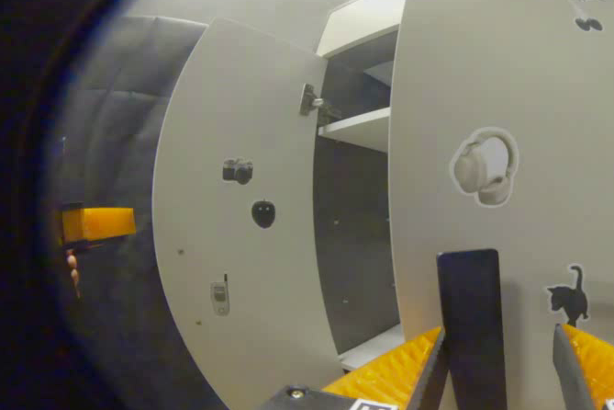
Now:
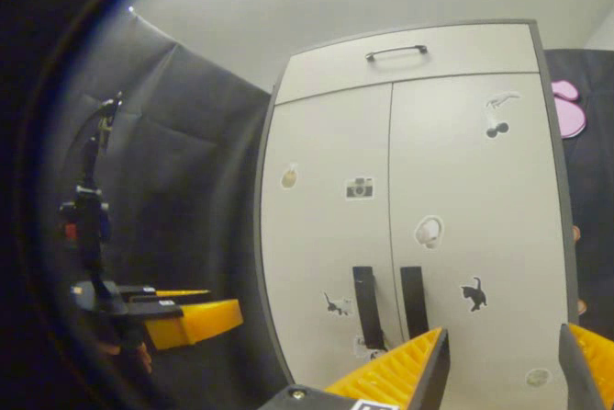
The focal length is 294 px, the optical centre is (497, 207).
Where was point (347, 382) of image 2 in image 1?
on the gripper
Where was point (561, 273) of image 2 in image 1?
out of view
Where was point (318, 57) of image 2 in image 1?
[360, 5]
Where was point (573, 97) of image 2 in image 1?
out of view
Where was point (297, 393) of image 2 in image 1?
on the gripper
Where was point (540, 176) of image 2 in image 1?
out of view
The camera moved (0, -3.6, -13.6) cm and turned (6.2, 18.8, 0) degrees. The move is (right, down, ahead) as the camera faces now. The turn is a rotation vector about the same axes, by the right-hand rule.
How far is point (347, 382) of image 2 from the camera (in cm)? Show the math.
Same point in image 1: it moves with the camera, so can't triangulate
Estimated depth ≈ 8.5 cm
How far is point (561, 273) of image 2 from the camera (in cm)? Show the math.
Same point in image 1: out of view, so can't triangulate
Estimated depth ≈ 42.6 cm
